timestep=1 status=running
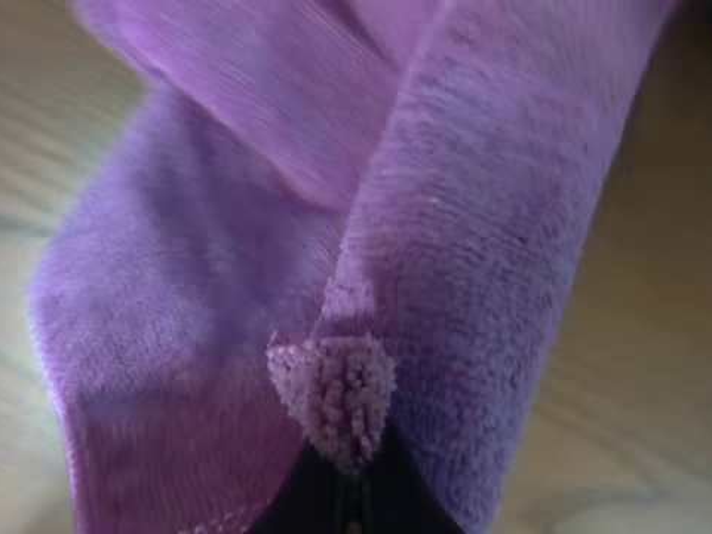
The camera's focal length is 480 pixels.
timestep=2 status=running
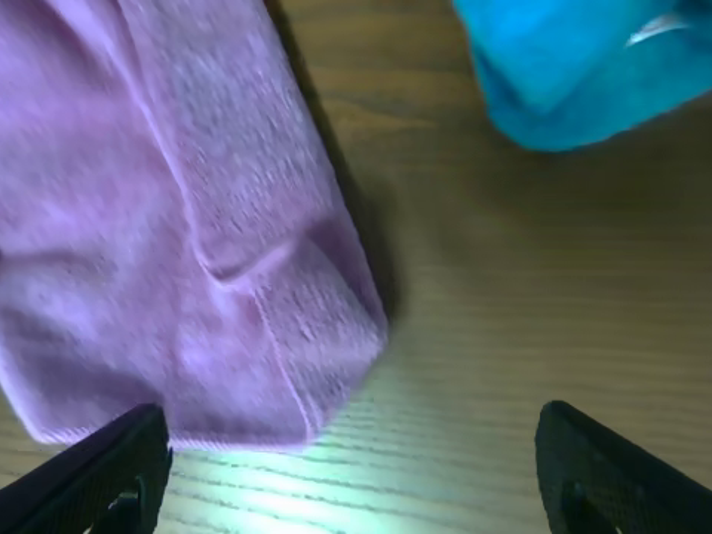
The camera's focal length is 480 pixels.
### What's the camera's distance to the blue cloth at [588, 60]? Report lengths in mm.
162 mm

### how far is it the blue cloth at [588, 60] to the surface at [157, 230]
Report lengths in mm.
185 mm

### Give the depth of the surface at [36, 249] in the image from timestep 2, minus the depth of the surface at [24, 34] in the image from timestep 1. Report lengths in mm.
51 mm

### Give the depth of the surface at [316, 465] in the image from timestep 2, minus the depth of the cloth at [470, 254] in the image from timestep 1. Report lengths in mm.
73 mm

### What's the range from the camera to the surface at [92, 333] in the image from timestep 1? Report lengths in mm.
206 mm

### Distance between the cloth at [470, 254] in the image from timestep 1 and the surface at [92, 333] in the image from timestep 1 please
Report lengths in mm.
167 mm

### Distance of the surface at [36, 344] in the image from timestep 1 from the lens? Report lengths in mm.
208 mm

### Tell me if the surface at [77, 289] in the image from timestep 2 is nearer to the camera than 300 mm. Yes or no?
Yes

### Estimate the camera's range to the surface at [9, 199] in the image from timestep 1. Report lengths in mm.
193 mm

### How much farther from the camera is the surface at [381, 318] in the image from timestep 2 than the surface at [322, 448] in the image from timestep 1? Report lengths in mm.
116 mm

